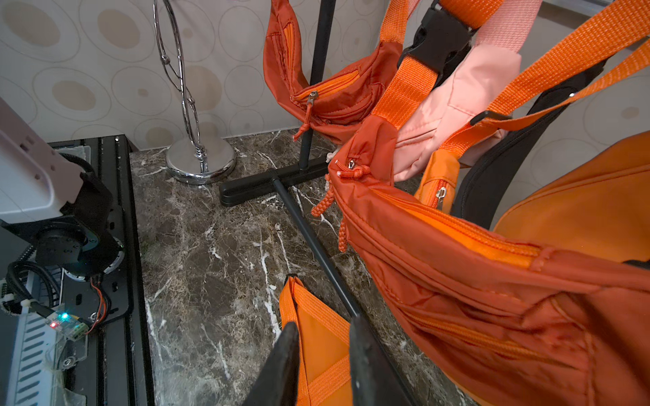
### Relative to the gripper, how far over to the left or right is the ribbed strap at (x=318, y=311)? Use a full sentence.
With respect to the gripper tips, the lateral displacement of the ribbed strap at (x=318, y=311) is 1.1 centimeters left.

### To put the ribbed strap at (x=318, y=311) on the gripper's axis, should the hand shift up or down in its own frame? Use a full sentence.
To aim directly at the ribbed strap at (x=318, y=311), the end effector must shift, in its own frame, down.

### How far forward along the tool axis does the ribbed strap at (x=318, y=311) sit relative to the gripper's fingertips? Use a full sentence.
Depth-wise, along the approach, the ribbed strap at (x=318, y=311) lies in front of the fingers by 18.9 centimeters.

